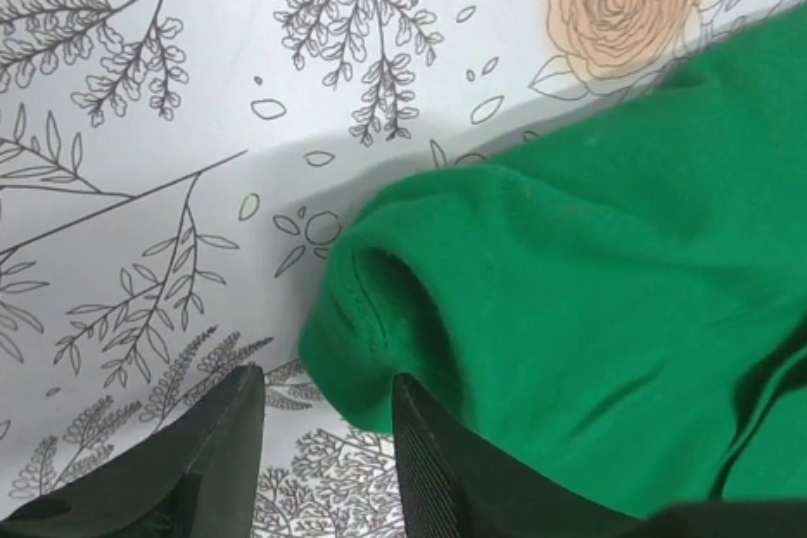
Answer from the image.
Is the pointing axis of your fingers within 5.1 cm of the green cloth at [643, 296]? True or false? False.
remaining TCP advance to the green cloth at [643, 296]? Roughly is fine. Still 3 cm.
